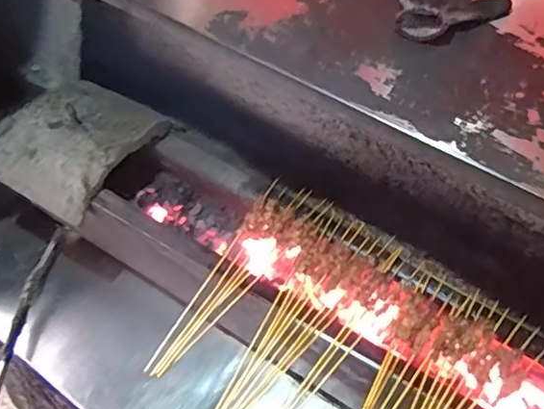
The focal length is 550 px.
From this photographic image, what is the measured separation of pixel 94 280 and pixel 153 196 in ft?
0.639

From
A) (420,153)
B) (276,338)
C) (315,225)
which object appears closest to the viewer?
(420,153)

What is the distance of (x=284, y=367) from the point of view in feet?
2.229

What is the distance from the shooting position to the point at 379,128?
631mm

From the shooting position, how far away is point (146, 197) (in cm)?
90.3

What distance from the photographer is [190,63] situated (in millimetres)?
983

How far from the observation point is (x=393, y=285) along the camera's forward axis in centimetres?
70.5

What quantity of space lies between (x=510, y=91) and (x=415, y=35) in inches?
5.57

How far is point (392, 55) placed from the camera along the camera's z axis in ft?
2.190

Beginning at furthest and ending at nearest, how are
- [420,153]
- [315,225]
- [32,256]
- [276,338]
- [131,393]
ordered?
1. [32,256]
2. [131,393]
3. [315,225]
4. [276,338]
5. [420,153]

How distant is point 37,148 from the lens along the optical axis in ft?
2.881

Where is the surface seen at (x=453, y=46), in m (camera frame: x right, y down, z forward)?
(0.229, -0.200, 0.664)

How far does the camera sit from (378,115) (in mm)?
617

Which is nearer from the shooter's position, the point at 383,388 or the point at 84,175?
the point at 383,388

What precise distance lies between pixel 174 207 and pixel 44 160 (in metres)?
0.196

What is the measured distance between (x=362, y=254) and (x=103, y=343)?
17.47 inches

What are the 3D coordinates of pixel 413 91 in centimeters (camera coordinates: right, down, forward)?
(16.8, -13.3, 63.0)

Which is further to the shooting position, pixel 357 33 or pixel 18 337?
pixel 18 337

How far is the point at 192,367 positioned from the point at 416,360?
37.0cm

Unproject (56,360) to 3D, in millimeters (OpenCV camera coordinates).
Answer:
(-318, 230, 923)

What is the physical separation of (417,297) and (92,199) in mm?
474

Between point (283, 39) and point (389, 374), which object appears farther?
point (283, 39)

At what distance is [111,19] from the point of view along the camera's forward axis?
95.3cm
